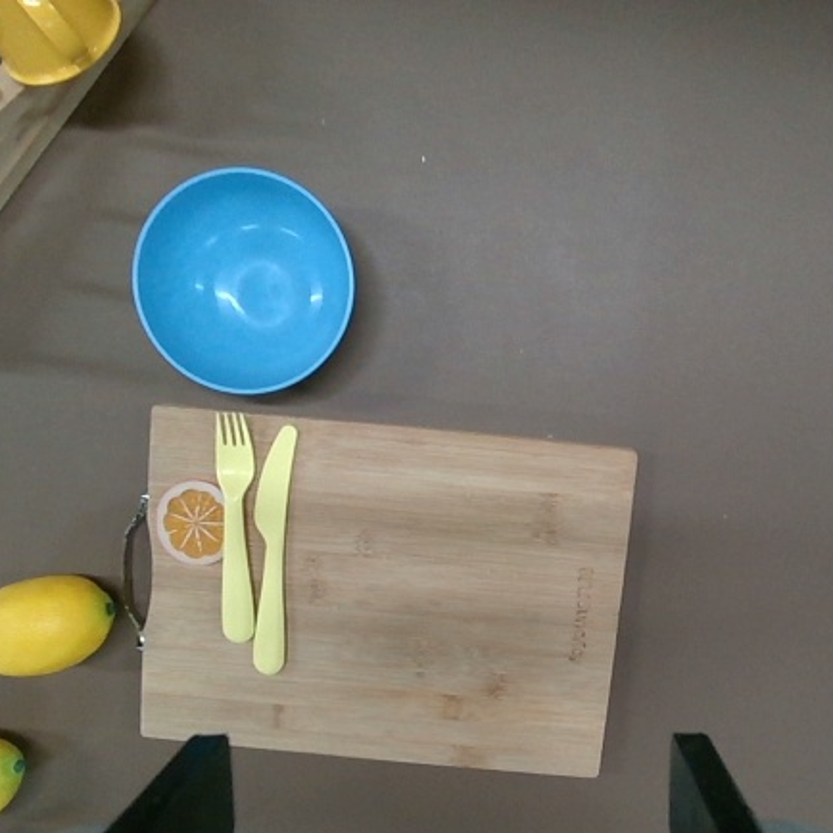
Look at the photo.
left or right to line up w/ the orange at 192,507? Looks like left.
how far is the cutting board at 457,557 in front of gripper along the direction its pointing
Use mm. Around 343 millimeters to go.
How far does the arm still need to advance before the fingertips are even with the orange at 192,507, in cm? It's 33.5 centimeters.
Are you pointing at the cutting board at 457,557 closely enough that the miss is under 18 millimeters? Nope.
